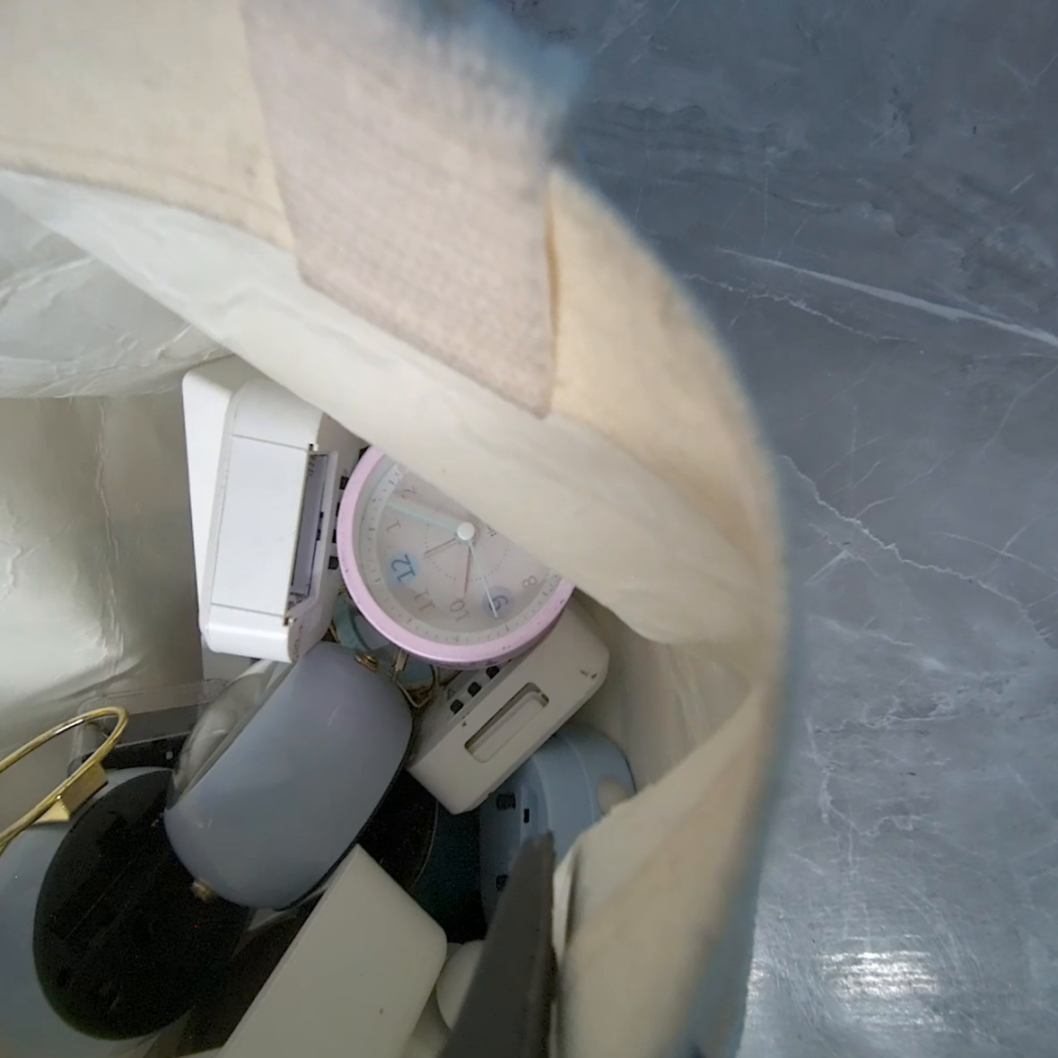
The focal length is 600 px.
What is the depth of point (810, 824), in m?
0.285
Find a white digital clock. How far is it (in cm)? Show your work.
Pixel: (259, 520)
Endpoints: (191, 514), (337, 506)
Span in pixels = √((337 - 191)² + (514 - 506)²) = 146 px
Real span ≈ 4.8 cm
Distance = focal length · real span / span in pixels = 600 · 4.8 / 146 = 19.7 cm
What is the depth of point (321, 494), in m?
0.210
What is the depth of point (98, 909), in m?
0.203
